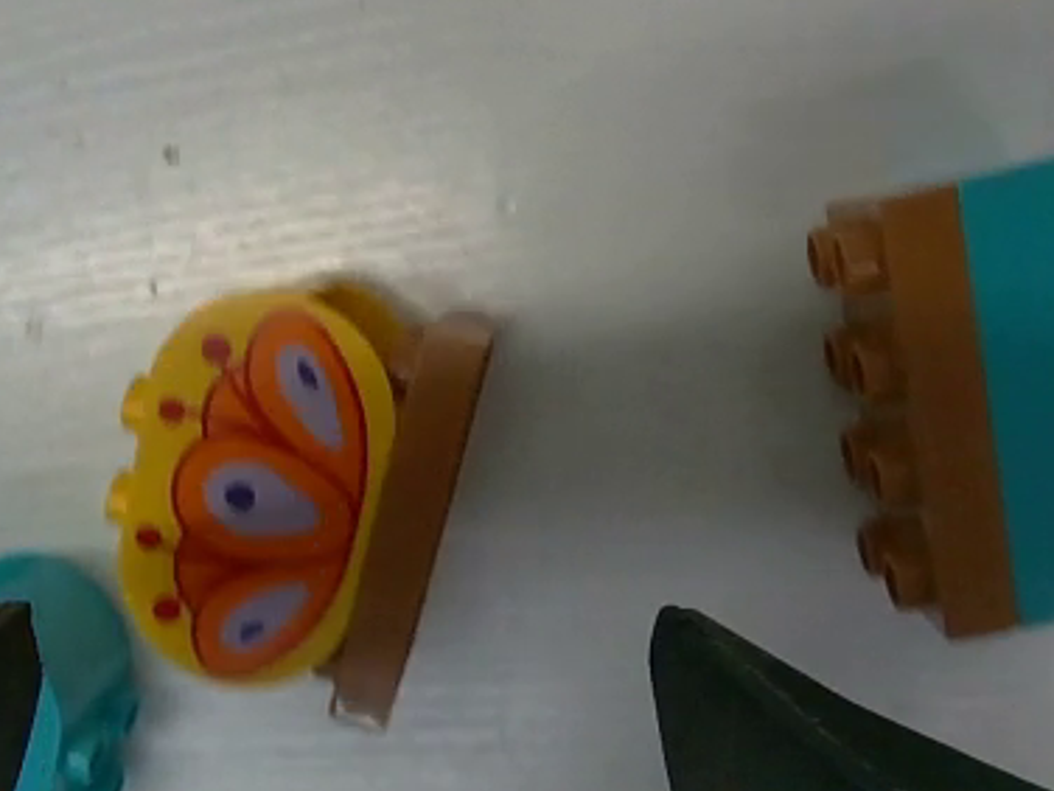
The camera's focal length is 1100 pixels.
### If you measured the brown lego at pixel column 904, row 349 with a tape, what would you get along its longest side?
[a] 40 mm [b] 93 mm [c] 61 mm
c

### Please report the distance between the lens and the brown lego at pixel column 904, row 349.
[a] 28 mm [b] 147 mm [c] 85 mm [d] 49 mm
b

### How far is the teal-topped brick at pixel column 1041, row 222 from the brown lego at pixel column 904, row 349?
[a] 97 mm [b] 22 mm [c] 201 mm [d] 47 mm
b

